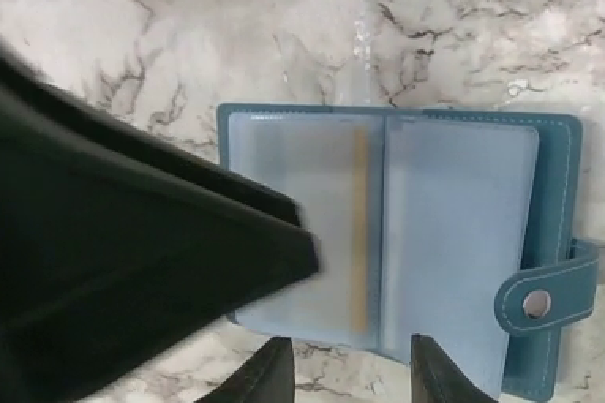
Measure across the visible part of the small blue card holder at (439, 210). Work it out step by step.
Real span: about 10.0 cm
Opposite edges: (403, 360), (409, 111)
Apparent span = sqrt((409 - 403)^2 + (360 - 111)^2) = 249 px
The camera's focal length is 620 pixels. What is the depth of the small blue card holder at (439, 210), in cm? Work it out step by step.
Depth = focal length * real span / apparent span = 620 * 10.0 / 249 = 24.9 cm
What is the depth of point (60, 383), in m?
0.14
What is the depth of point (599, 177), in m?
0.21
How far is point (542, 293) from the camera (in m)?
0.20
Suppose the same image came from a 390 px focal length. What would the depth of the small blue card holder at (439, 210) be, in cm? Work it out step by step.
Depth = focal length * real span / apparent span = 390 * 10.0 / 249 = 15.7 cm
